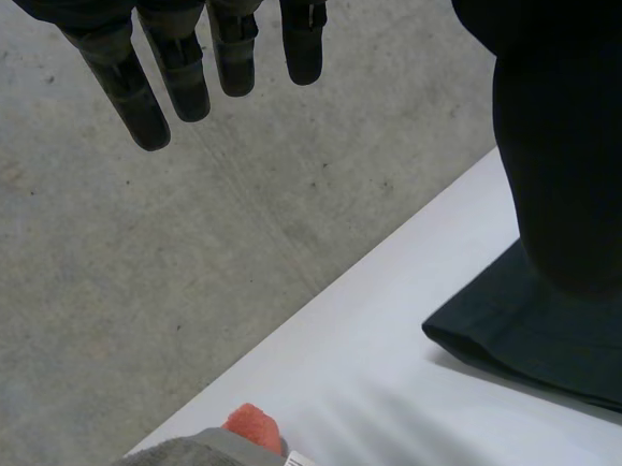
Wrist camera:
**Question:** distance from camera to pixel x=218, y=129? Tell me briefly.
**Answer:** From the viewpoint of this photo, pixel x=218, y=129 is 66.6 cm away.

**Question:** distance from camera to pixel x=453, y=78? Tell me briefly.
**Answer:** From the viewpoint of this photo, pixel x=453, y=78 is 80.5 cm away.

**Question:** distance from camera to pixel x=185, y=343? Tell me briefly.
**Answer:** From the viewpoint of this photo, pixel x=185, y=343 is 64.3 cm away.

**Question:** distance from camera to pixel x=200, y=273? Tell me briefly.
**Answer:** From the viewpoint of this photo, pixel x=200, y=273 is 65.3 cm away.

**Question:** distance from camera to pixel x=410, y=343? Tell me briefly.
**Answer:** From the viewpoint of this photo, pixel x=410, y=343 is 39.1 cm away.

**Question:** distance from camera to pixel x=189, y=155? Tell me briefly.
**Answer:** From the viewpoint of this photo, pixel x=189, y=155 is 65.1 cm away.

